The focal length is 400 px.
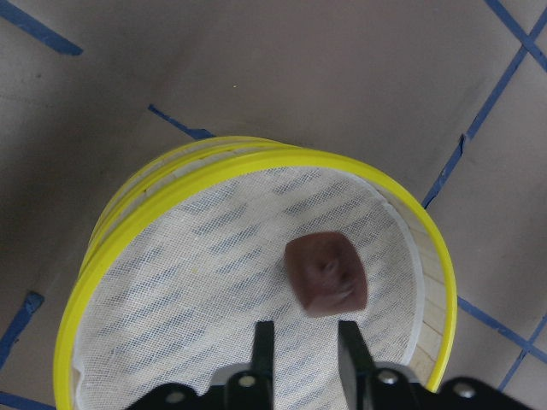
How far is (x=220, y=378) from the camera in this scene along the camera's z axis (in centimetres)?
11.3

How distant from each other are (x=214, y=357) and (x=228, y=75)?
17.9 cm

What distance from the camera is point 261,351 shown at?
0.129m

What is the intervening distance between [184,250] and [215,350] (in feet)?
0.214

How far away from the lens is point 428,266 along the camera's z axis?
0.246m

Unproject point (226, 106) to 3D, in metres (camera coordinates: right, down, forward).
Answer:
(-0.037, -0.068, 0.274)

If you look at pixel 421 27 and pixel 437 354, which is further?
pixel 421 27

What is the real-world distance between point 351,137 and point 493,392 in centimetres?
22.9

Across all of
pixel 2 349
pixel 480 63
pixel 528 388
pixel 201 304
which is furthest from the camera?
pixel 528 388

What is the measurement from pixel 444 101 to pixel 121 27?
24.5 cm

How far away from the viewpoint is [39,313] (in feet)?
0.902

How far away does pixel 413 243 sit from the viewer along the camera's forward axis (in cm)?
24.7

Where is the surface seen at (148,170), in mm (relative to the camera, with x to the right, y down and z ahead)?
(-81, -21, 246)

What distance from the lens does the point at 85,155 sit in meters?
0.256

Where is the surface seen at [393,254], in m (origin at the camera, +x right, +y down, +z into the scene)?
(0.071, 0.031, 0.250)

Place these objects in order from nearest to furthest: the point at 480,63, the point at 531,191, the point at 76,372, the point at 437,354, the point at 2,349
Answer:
the point at 76,372 < the point at 437,354 < the point at 2,349 < the point at 480,63 < the point at 531,191

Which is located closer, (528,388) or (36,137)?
(36,137)

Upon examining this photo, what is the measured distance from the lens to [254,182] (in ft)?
0.700

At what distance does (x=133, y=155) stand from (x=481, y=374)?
16.80 inches

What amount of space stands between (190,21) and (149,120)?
6.7cm

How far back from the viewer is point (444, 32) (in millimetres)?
308

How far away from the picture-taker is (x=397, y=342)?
0.260 meters

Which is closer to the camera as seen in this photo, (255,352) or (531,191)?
(255,352)
